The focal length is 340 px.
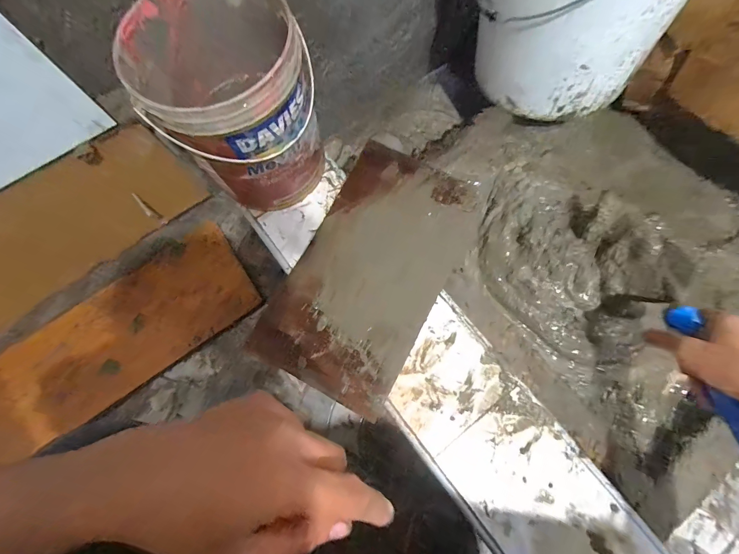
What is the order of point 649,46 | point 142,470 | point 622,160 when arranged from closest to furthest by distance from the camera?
point 142,470 → point 649,46 → point 622,160

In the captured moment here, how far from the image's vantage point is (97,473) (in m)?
0.208

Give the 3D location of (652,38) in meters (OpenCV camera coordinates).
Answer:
(0.376, -0.316, 0.448)

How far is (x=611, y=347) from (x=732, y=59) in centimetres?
43.5

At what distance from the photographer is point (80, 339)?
0.672m

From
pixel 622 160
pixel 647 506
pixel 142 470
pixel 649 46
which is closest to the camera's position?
pixel 142 470

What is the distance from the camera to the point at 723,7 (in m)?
0.463

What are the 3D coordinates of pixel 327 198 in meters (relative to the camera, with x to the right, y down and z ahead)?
(-0.064, -0.118, 0.507)

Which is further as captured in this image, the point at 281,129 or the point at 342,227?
the point at 342,227

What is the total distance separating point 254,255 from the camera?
662 mm

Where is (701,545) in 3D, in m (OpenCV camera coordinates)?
(0.502, 0.407, 0.512)

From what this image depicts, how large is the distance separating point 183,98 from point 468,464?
0.576 m

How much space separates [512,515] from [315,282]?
371 mm

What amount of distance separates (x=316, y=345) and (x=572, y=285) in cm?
38.0

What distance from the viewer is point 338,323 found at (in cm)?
45.2

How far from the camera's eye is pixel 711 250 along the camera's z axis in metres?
0.567

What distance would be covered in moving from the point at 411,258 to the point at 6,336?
76.8cm

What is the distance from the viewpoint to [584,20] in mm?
414

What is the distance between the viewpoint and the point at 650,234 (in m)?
0.449

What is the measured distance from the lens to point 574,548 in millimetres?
383

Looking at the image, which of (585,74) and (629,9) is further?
(585,74)

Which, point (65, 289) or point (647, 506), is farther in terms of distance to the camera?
point (65, 289)

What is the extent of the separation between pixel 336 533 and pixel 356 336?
25.2cm
